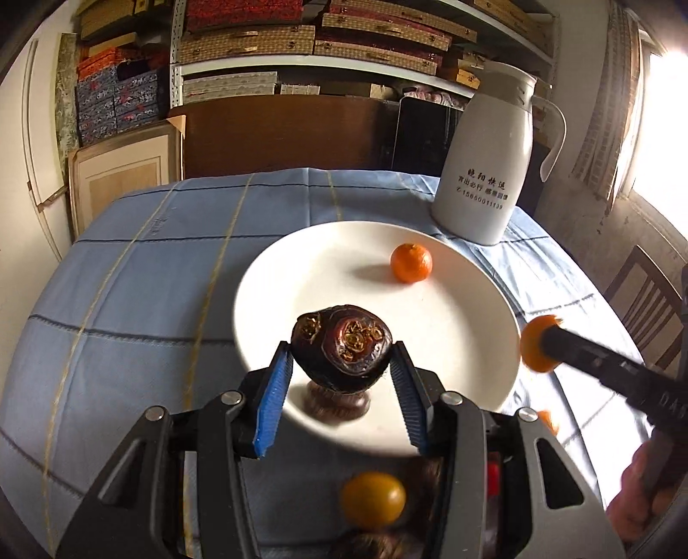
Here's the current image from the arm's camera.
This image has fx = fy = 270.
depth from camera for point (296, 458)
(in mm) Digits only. 148
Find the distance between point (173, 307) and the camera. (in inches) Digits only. 9.0
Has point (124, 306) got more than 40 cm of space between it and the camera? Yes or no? no
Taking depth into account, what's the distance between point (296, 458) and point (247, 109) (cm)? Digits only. 110.2
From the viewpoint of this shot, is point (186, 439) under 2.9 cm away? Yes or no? no
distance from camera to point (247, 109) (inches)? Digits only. 32.7
